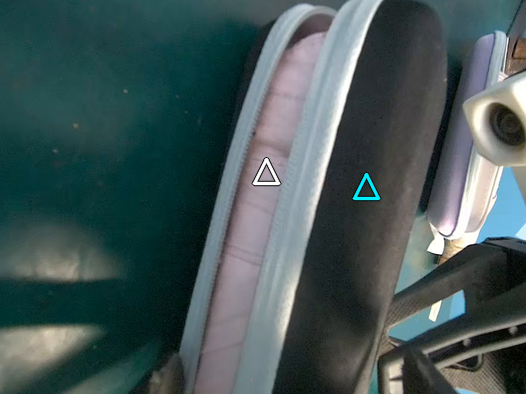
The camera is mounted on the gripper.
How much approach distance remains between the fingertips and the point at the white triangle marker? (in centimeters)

1.5

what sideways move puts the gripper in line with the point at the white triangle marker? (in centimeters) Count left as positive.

0.7

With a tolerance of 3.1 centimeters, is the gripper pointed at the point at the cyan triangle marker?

no

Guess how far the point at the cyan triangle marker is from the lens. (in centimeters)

7.7

